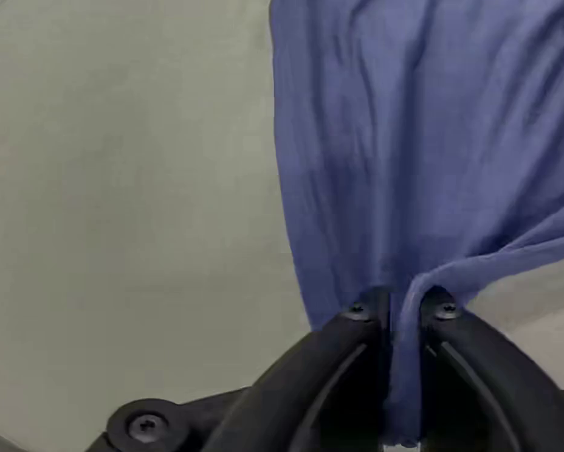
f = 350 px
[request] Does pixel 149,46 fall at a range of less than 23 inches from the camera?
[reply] yes
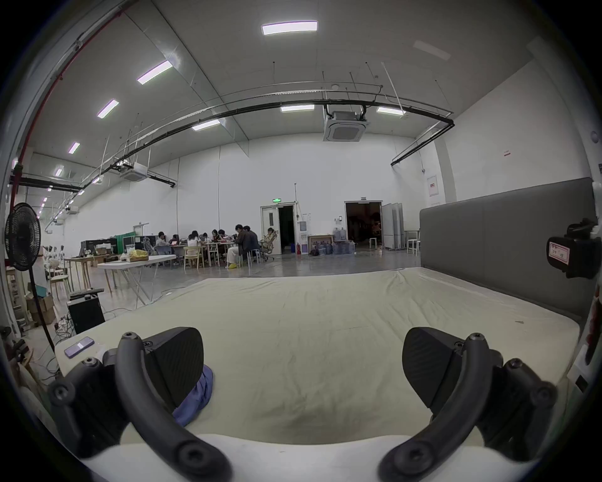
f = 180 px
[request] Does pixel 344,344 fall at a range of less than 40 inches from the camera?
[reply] yes
